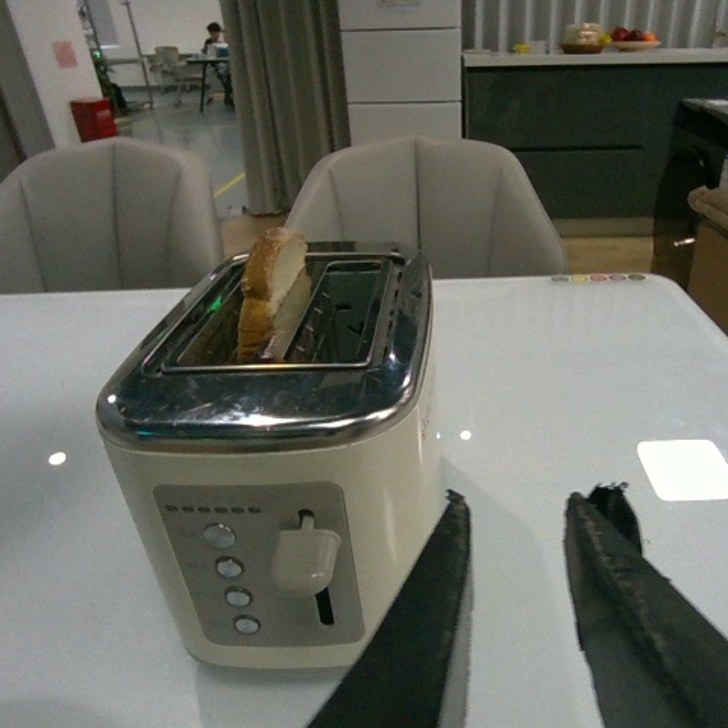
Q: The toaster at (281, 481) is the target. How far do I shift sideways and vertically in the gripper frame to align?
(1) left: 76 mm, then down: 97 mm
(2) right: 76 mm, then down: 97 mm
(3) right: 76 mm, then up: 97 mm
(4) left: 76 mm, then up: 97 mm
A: (1) left: 76 mm, then down: 97 mm
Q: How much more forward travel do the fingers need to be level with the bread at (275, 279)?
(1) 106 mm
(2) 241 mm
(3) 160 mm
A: (2) 241 mm
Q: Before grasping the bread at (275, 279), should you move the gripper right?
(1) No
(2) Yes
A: (1) No
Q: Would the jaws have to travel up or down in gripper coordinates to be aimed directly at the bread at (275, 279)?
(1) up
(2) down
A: (2) down
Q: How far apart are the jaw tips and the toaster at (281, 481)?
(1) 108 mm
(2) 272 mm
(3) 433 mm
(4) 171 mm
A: (4) 171 mm
